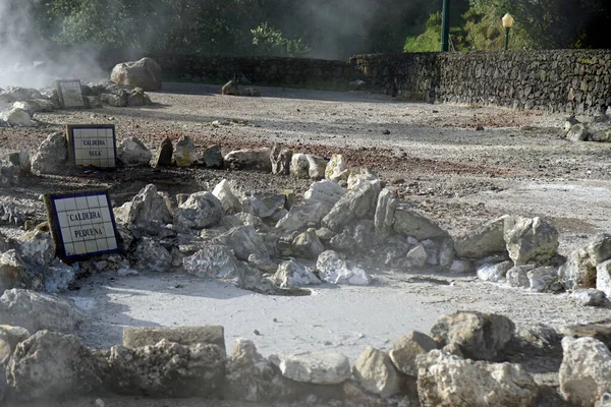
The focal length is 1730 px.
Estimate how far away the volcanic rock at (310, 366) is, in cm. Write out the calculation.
Opposite edges: (278, 367), (350, 367)
Actual size ≈ 28.6 cm
Size in the image = 350 − 278 = 72 px
Depth = focal length × actual size ÷ size in the image = 1730 × 28.6 ÷ 72 = 687.2 cm
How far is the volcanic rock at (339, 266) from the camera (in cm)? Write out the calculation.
Opposite edges: (319, 254), (367, 285)
Actual size ≈ 34.8 cm
Size in the image = √((367 − 319)² + (285 − 254)²) = 57 px
Depth = focal length × actual size ÷ size in the image = 1730 × 34.8 ÷ 57 = 1056.2 cm
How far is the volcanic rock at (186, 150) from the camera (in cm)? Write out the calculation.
Opposite edges: (185, 134), (185, 167)
Actual size ≈ 35.1 cm
Size in the image = 167 − 134 = 33 px
Depth = focal length × actual size ÷ size in the image = 1730 × 35.1 ÷ 33 = 1840.1 cm
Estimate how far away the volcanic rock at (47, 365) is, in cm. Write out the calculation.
Opposite edges: (5, 368), (100, 367)
Actual size ≈ 37.1 cm
Size in the image = √((100 − 5)² + (368 − 367)²) = 95 px
Depth = focal length × actual size ÷ size in the image = 1730 × 37.1 ÷ 95 = 675.6 cm
